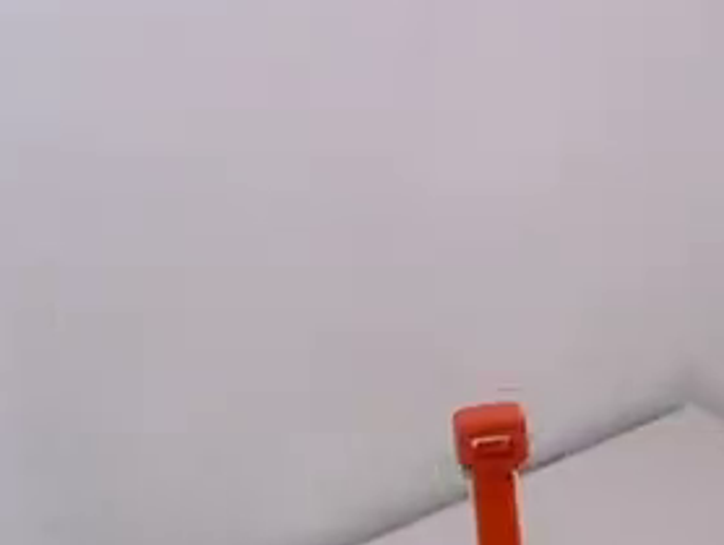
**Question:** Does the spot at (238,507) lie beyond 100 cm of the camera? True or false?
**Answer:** False.

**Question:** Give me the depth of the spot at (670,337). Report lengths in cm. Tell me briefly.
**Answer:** The depth is 96.4 cm.

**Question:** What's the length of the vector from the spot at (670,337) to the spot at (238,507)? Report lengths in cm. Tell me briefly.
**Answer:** approx 49.1 cm

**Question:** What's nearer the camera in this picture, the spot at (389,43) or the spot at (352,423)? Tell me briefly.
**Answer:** The spot at (389,43), it seems.

